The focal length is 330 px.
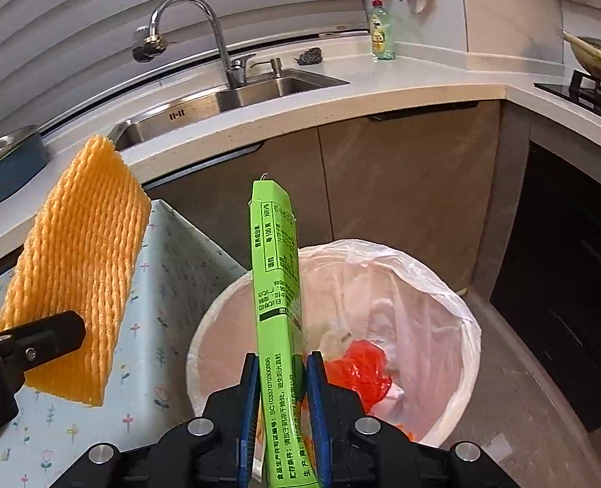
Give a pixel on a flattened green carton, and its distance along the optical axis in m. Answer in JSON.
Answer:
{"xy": [280, 309], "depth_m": 0.109}

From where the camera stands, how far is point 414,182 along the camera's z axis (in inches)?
28.10

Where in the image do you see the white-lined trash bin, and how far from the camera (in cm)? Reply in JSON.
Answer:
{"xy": [457, 346], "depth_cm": 25.0}

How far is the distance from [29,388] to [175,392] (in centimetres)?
17.8

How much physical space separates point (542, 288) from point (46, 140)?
1.587 m

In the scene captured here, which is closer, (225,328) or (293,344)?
(293,344)

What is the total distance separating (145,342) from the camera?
26.3cm

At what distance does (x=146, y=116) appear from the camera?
863 millimetres

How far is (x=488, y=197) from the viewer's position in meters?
0.833

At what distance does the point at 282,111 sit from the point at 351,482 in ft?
1.775

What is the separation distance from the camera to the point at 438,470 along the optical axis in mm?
60

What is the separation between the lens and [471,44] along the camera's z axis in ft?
2.216

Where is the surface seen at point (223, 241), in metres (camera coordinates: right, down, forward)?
(-0.151, -0.006, 0.637)

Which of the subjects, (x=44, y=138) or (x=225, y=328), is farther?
(x=44, y=138)

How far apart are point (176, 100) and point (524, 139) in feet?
3.197

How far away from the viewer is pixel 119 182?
0.539 ft

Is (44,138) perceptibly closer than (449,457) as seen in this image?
No

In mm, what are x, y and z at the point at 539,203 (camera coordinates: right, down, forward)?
(604, -122, 665)

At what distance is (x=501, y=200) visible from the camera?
80.2 cm
